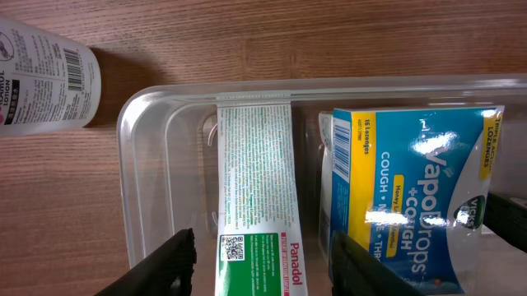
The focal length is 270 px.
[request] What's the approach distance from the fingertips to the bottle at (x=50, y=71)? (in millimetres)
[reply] 91 millimetres
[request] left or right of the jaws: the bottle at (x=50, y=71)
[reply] left
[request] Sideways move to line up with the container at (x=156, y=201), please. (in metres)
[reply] left 0.055 metres
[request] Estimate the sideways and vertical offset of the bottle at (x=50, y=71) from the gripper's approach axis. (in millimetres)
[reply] left 127 millimetres; up 44 millimetres
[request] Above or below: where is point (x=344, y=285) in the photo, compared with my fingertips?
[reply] below
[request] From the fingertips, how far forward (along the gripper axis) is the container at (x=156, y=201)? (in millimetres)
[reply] 40 millimetres
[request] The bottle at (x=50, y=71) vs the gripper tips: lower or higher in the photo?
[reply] higher
